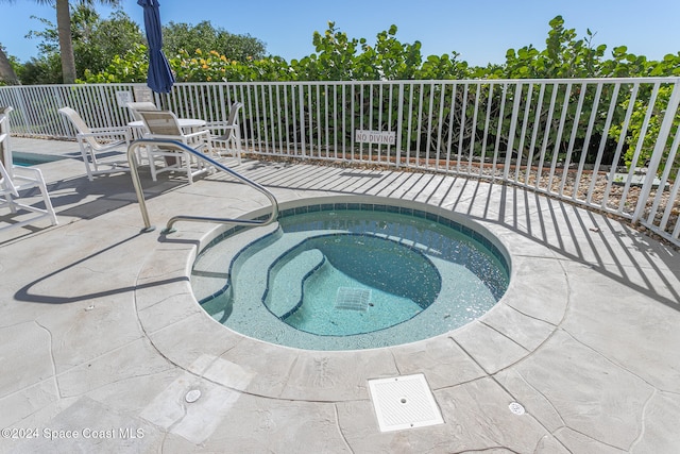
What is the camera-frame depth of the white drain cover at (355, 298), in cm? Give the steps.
Edge pixels: (335, 298), (370, 298)
Physical span across the line of sight ≈ 26.3 cm
Span in pixels = 370 − 335 = 35 px
Focal length ≈ 360 px
Distance from the camera = focal length × physical span ÷ span in pixels = 360 × 26.3 ÷ 35 = 270.5 cm
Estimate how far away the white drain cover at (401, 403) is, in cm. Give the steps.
Edge pixels: (373, 407), (435, 398)
Physical span across the line of sight ≈ 26.8 cm
Span in pixels = √((435 − 373)² + (407 − 398)²) = 63 px
Distance from the camera = focal length × physical span ÷ span in pixels = 360 × 26.8 ÷ 63 = 153.1 cm
